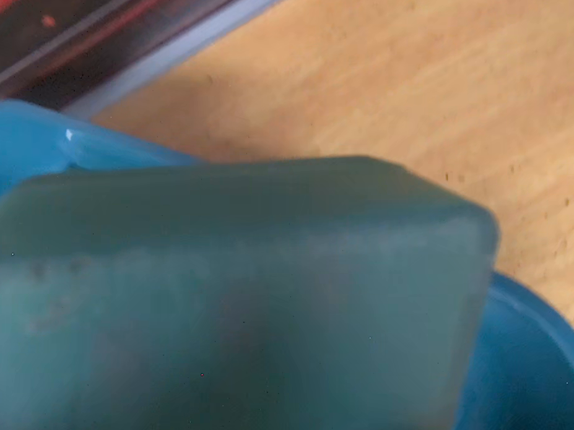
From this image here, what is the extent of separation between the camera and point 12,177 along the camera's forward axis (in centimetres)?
25.3

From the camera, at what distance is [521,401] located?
7.64 inches

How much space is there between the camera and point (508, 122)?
0.263 metres

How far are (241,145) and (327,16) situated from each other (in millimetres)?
103

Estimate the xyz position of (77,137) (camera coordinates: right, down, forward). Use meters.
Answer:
(-0.114, -0.040, 0.211)

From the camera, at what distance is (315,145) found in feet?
0.895

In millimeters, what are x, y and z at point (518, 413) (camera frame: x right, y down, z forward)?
(97, 80, 197)

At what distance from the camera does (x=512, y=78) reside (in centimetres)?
26.9

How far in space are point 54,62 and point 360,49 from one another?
0.216 meters

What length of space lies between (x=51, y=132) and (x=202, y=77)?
0.117 meters

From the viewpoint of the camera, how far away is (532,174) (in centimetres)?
25.3

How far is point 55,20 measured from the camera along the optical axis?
10.18 inches

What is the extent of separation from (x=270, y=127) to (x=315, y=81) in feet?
0.134

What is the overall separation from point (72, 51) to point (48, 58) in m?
0.018

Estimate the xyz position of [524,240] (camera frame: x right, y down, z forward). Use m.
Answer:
(0.122, 0.013, 0.244)

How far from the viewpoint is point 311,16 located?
0.300m

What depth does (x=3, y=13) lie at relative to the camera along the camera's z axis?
0.237 m

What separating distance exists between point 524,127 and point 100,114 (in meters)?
0.278
